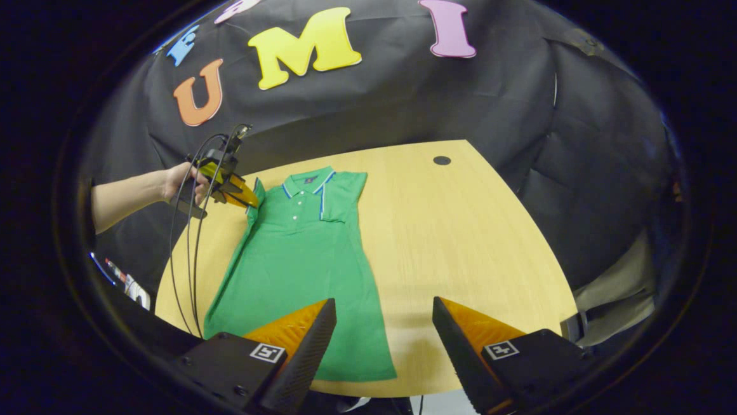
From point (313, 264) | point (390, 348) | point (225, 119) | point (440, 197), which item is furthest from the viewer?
point (225, 119)

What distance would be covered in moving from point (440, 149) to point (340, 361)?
69.5cm

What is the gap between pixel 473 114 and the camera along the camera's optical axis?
0.569 metres

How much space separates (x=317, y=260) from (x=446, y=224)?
263 millimetres

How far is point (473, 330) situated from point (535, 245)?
33.6 cm

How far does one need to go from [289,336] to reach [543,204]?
975 millimetres

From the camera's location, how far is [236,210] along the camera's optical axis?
0.557m

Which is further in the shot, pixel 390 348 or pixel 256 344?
pixel 390 348

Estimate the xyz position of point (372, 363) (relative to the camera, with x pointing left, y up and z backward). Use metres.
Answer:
(-0.003, -0.245, -0.203)

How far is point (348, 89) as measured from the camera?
52.8 centimetres

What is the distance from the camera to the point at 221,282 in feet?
1.134

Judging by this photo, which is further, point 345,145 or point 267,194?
point 345,145

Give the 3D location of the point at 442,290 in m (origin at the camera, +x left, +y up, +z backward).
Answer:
(-0.115, -0.147, -0.277)

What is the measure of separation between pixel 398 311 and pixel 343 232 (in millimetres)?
209

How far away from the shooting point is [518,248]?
0.296m

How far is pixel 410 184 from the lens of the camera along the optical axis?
1.644 feet

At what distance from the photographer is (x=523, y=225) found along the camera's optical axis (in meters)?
0.332

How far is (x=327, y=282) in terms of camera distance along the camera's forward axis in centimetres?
32.2

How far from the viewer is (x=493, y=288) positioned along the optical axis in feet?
0.833

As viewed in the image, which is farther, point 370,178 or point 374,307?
point 370,178

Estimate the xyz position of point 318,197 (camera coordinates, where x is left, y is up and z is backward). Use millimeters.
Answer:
(130, 31, -522)

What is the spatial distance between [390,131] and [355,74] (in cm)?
25.6

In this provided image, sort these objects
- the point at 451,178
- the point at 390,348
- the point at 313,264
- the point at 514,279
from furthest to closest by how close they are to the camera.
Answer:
the point at 451,178, the point at 313,264, the point at 514,279, the point at 390,348
